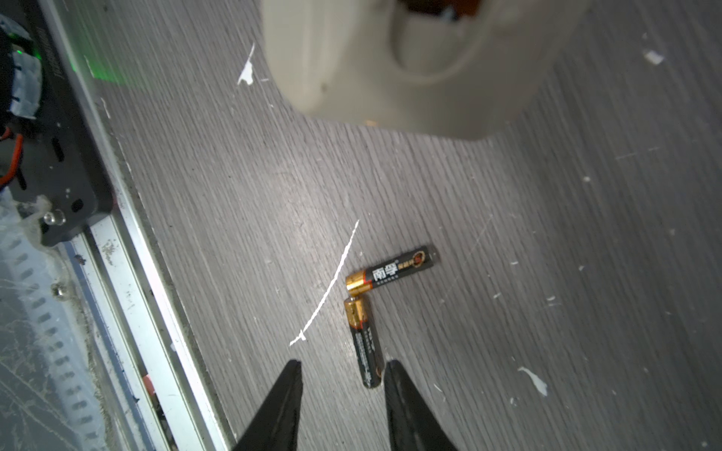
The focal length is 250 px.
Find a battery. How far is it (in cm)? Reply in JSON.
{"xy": [414, 260], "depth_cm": 11.8}
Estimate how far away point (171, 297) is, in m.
0.17
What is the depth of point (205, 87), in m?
0.15
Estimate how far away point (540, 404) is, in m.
0.12
